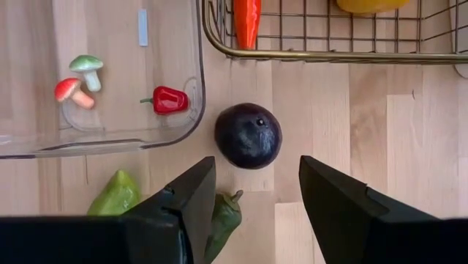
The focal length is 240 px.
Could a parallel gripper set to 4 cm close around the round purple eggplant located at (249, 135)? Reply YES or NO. NO
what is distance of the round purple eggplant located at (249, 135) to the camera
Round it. approx. 22 cm
